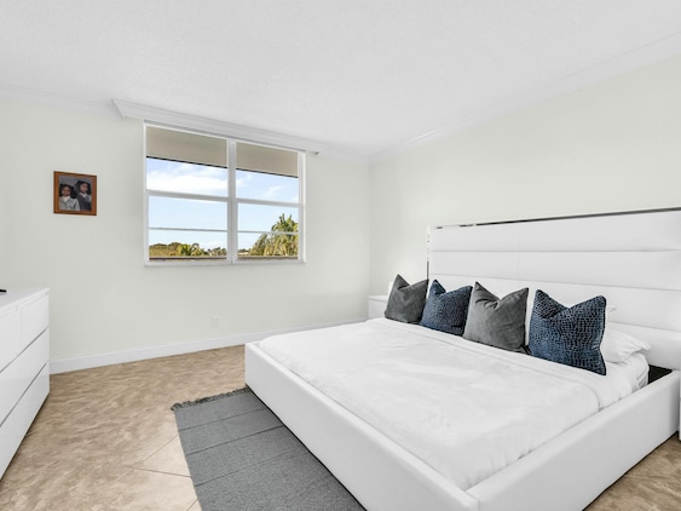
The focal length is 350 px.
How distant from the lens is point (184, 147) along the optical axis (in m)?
3.96

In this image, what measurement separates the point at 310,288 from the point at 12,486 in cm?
332

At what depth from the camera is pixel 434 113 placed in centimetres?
358

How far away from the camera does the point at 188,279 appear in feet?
13.0

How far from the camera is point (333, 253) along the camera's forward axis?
4.98m

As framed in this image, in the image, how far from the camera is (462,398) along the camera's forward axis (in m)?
1.62

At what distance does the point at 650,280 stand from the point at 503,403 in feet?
5.35

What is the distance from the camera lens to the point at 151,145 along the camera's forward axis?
12.5 ft

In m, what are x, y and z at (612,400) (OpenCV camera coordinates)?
(1.42, 0.75, 1.79)

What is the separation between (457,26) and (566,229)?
5.72ft

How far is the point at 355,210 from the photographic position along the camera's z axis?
203 inches

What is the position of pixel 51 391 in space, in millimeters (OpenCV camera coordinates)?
(-2340, 1103, 2908)

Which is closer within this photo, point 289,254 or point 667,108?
point 667,108

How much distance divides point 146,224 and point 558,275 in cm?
396

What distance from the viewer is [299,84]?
301 centimetres

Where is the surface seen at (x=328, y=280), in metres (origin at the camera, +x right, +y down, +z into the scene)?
(-0.16, 0.35, 4.94)

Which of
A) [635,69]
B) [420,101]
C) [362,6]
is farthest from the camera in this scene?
[420,101]

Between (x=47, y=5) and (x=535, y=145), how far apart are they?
3667 mm

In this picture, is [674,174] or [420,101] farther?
[420,101]

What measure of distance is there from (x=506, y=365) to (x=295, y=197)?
3402 millimetres

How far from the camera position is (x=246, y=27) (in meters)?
2.27

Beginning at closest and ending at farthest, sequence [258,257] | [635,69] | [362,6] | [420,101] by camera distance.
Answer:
[362,6]
[635,69]
[420,101]
[258,257]
